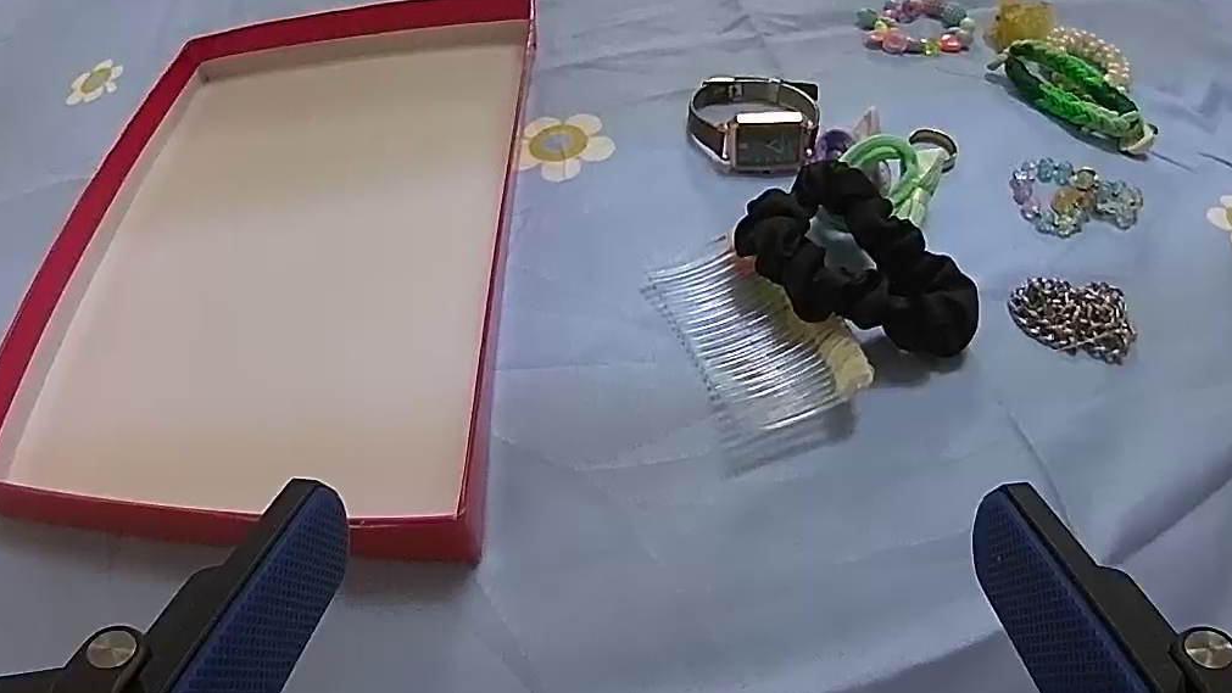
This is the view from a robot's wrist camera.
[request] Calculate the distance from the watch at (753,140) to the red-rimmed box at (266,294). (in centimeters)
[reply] Estimated: 20.7 centimeters.
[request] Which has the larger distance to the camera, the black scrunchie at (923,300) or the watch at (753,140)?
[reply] the watch
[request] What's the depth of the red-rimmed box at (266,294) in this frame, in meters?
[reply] 0.269 meters.
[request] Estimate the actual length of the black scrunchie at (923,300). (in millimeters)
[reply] About 82 millimeters, I think.
